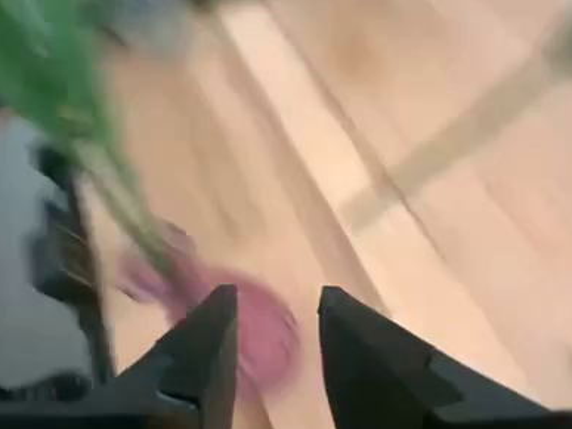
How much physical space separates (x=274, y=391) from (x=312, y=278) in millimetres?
76

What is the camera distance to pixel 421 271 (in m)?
0.309

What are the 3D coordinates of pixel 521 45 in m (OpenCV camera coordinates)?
(0.172, -0.125, 0.372)

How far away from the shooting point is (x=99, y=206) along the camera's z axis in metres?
0.396

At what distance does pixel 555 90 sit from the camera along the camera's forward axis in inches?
13.70

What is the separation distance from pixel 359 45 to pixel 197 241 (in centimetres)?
21.4

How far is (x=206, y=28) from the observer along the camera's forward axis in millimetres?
468

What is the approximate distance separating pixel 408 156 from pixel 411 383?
0.982ft

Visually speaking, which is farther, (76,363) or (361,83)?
(361,83)

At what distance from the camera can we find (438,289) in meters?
0.302

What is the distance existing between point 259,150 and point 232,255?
9.1cm

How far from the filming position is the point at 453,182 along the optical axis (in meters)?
0.333

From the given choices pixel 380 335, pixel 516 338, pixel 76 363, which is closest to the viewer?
pixel 380 335

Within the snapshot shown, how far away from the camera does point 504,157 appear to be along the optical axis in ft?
1.094

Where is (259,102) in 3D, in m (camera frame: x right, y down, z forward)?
(-0.024, -0.094, 0.406)

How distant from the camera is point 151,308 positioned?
33.9cm

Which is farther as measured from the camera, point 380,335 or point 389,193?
point 389,193

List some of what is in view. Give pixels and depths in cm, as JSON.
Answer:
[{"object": "vase", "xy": [256, 332], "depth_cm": 29.8}]
